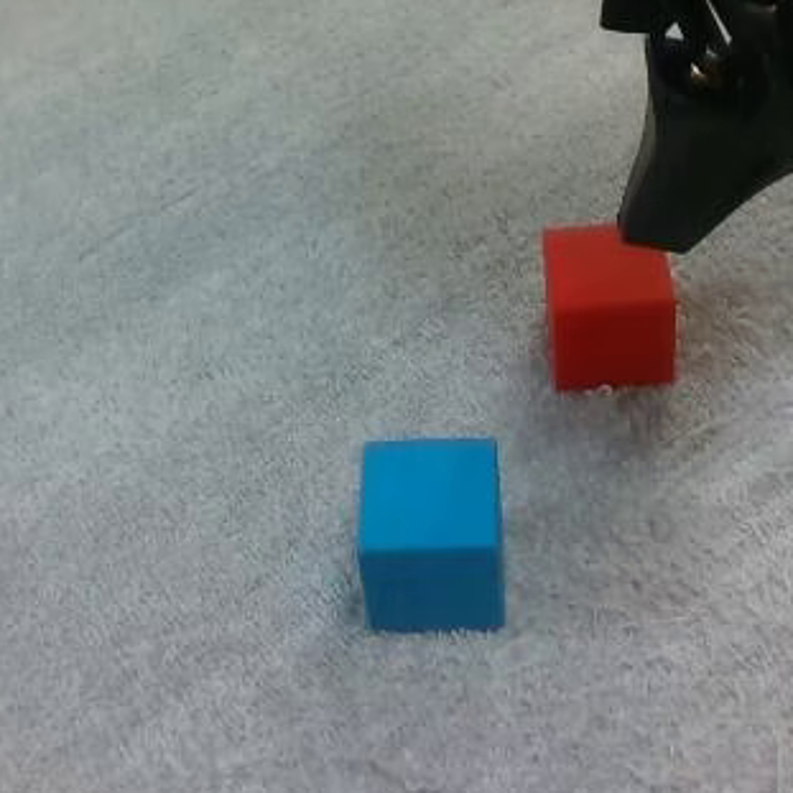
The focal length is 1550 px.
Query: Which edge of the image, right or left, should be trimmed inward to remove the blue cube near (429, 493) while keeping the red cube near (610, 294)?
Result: Left
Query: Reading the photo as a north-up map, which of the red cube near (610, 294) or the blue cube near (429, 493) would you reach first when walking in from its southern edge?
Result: The blue cube
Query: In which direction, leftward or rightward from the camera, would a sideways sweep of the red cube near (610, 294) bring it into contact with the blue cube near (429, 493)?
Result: Leftward
